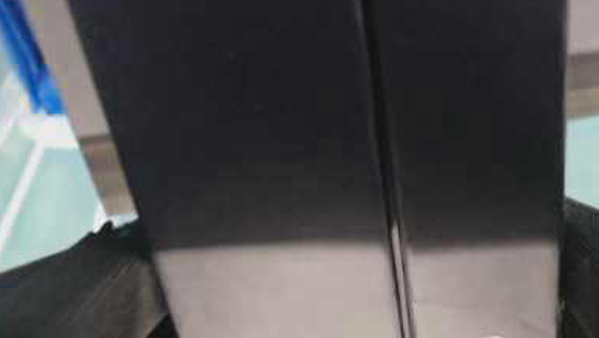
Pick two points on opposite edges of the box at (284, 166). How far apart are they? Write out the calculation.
Physical size ≈ 5.2 cm
Edge pixels: (123, 166), (563, 166)
Size in pixels = 563 − 123 = 440 px
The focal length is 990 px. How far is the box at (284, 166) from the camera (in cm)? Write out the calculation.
Distance from the camera = focal length × physical size / size in pixels = 990 × 5.2 / 440 = 11.7 cm
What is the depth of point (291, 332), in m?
0.134
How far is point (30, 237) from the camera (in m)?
0.371
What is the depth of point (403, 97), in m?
0.111
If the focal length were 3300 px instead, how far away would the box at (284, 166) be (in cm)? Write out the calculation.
Distance from the camera = focal length × physical size / size in pixels = 3300 × 5.2 / 440 = 39.0 cm
